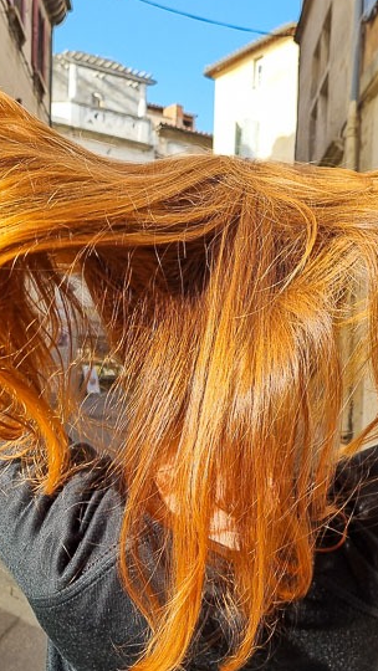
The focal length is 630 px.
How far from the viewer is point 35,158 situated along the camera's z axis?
55 centimetres

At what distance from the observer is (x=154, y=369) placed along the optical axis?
559mm

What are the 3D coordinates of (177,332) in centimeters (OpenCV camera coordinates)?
(-1, 0, 56)

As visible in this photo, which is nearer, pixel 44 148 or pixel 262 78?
pixel 44 148

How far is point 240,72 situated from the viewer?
21.0 meters

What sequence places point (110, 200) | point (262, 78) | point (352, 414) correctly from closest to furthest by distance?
1. point (110, 200)
2. point (352, 414)
3. point (262, 78)

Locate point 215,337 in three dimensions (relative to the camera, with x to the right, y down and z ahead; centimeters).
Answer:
(2, 0, 53)

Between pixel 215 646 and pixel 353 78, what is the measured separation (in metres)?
6.39

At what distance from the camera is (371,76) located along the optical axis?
555 centimetres

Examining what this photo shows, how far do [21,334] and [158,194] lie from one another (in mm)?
183

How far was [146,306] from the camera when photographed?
1.96ft

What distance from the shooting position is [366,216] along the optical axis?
0.55m

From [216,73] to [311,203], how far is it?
924 inches

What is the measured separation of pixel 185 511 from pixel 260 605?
116mm

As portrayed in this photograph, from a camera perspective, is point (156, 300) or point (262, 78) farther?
point (262, 78)

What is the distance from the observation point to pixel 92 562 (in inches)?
22.5

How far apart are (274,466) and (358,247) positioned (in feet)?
0.66

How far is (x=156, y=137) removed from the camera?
22686mm

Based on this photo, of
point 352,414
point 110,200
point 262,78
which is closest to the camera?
point 110,200

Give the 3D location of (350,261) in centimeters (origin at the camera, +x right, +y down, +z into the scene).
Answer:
(14, -6, 54)

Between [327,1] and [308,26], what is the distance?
2.19 metres

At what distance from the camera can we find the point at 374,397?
657mm
